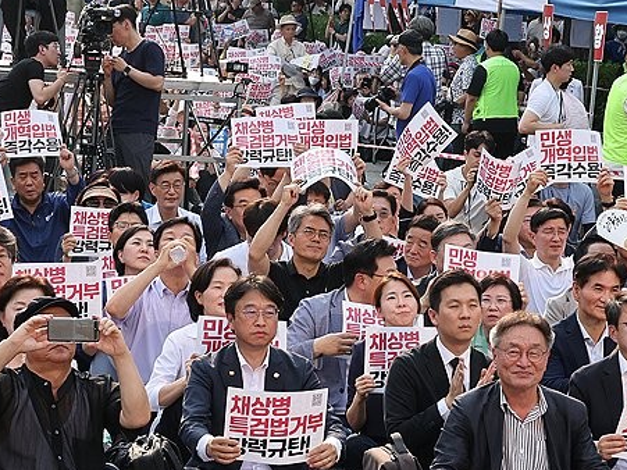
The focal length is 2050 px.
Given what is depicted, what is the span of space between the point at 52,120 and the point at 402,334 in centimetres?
478

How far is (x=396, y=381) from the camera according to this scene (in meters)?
8.64

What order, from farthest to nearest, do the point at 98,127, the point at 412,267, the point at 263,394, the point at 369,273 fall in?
the point at 98,127
the point at 412,267
the point at 369,273
the point at 263,394

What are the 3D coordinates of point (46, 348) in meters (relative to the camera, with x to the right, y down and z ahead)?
(-0.95, 0.40, 7.26)

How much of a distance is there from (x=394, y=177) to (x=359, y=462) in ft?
18.5

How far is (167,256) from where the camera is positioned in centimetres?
932

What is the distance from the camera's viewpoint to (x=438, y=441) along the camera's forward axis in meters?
7.99

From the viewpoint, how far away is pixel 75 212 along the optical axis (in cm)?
1101

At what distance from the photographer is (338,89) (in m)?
24.9

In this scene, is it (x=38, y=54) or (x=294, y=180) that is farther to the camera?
(x=38, y=54)

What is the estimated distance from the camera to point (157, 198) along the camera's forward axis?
12.0 m

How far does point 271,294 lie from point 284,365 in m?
0.29

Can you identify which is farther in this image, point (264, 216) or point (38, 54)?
point (38, 54)

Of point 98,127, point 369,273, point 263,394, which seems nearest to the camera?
point 263,394

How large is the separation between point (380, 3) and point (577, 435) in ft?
76.3

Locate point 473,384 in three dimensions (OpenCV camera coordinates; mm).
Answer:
(692, 648, 8921)

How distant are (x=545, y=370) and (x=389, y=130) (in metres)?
14.8

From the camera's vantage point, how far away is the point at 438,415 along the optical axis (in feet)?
28.0

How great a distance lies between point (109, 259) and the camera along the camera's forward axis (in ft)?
34.8

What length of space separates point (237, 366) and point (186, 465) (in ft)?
1.99

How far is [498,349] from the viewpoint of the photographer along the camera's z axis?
25.3 feet

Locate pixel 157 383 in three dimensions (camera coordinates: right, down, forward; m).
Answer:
(-0.69, 0.65, 9.00)

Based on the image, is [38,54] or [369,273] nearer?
[369,273]
